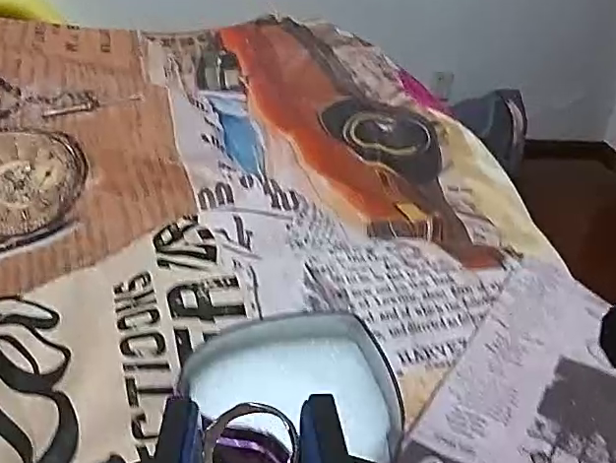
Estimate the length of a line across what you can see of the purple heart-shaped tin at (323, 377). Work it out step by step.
True span ≈ 9.4 cm
Opposite edges: (199, 347), (402, 397)
Span in the image = √((402 − 199)² + (397 − 347)²) = 209 px
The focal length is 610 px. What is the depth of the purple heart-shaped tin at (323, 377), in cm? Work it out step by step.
Distance from the camera = focal length × true span / span in the image = 610 × 9.4 / 209 = 27.4 cm
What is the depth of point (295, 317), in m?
0.295
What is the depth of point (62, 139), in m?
0.566
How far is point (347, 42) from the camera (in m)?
0.808
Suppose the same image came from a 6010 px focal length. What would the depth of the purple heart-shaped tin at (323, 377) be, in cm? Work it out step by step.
Distance from the camera = focal length × true span / span in the image = 6010 × 9.4 / 209 = 270.3 cm
